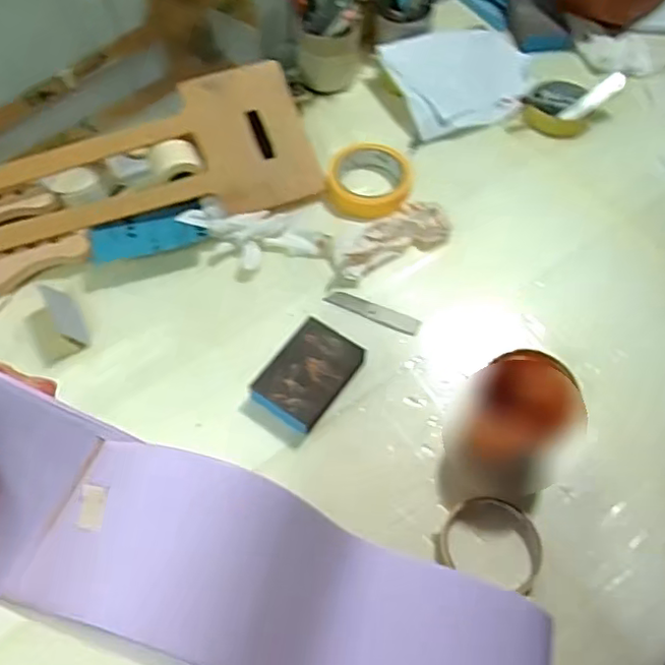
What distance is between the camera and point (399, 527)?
565 mm

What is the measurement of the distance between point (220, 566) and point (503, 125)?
733 millimetres

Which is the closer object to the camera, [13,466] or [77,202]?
[13,466]

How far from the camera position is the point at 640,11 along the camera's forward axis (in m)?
0.924

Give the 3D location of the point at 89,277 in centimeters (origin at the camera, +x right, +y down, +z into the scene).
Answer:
(-26.0, -5.9, 67.4)

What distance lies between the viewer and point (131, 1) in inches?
30.13

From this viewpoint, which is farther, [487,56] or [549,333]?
[487,56]

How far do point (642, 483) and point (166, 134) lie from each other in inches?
24.09

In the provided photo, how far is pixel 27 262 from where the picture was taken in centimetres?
66.8

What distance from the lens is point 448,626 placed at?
28.5cm

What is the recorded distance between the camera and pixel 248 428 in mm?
592

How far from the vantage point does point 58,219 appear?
0.694m

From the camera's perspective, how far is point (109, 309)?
66.6 cm

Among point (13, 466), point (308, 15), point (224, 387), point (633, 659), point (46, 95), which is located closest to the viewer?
point (13, 466)

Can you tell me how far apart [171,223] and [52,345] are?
18.3 centimetres

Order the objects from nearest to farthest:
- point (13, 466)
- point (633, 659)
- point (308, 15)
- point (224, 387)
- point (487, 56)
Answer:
point (13, 466) → point (633, 659) → point (224, 387) → point (308, 15) → point (487, 56)

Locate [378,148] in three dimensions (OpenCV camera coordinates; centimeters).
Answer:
(5.5, -21.9, 75.2)

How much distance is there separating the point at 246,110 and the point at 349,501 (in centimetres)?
46.0

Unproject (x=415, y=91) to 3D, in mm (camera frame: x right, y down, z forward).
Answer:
(104, -302, 787)

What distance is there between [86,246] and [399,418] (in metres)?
0.379

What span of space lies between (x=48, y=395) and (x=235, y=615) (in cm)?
10.6

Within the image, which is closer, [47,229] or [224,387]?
[224,387]

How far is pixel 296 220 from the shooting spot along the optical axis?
0.719m
